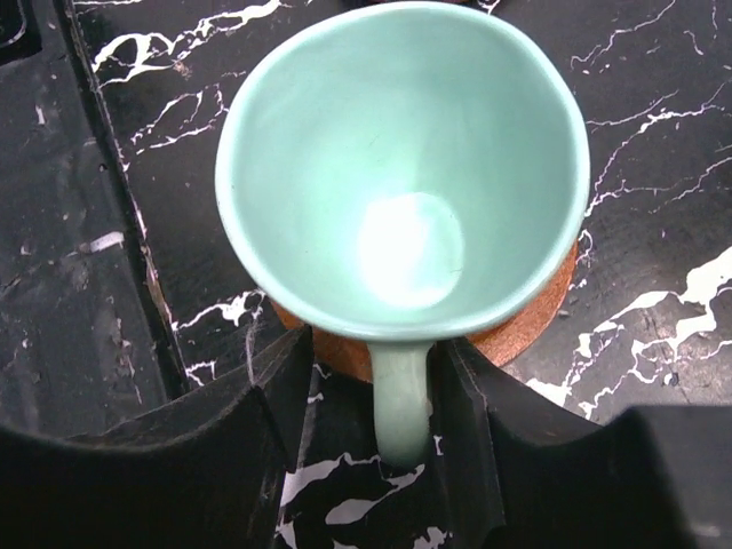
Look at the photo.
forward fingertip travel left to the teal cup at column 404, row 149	5.6 centimeters
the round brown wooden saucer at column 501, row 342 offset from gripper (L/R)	4.1 centimeters right
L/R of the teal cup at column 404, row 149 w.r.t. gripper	Right
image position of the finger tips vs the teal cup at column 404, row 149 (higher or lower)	Lower
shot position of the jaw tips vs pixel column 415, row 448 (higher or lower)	Higher
